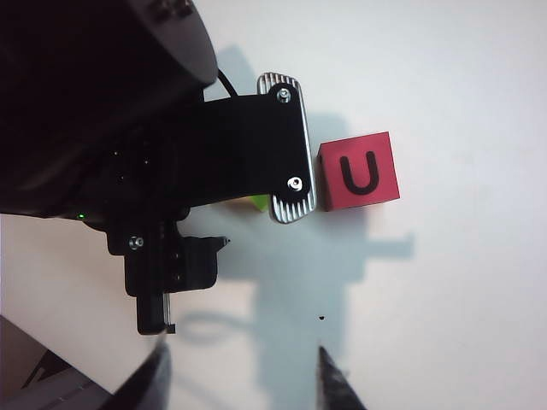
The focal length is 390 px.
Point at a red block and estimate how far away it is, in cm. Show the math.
Pixel: (357, 164)
Edges: (325, 177), (393, 165)
Size in the image = sqrt((393 - 325)^2 + (177 - 165)^2) = 69 px
Real size ≈ 5.0 cm
Depth = focal length * real size / size in the image = 390 * 5.0 / 69 = 28.3 cm
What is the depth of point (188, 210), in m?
0.21
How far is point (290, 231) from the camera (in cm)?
33.7
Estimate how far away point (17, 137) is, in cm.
10.7
